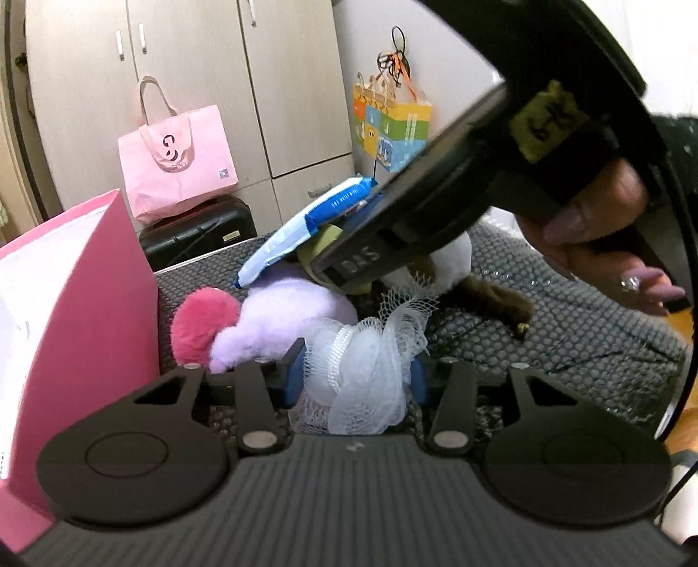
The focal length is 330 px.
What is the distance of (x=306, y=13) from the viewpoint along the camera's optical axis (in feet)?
2.81

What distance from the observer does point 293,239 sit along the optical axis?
0.669ft

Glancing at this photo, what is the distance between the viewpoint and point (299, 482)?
0.05 meters

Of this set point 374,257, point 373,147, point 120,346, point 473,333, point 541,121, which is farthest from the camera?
point 373,147

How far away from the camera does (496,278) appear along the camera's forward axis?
254mm

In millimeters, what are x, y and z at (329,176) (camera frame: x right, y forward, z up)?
(-90, 1205, 353)

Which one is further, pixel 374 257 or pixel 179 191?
pixel 179 191

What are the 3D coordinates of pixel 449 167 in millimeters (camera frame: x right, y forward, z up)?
(27, 85, 29)

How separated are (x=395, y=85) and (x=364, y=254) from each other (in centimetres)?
85.5

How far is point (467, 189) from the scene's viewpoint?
0.09m

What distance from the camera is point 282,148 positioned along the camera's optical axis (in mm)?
1046

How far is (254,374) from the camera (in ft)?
0.32

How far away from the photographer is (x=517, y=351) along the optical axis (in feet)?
0.61

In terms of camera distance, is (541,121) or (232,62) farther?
(232,62)

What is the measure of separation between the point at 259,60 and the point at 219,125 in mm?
283

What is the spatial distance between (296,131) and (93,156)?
0.69 m

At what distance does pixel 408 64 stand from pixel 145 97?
766 mm
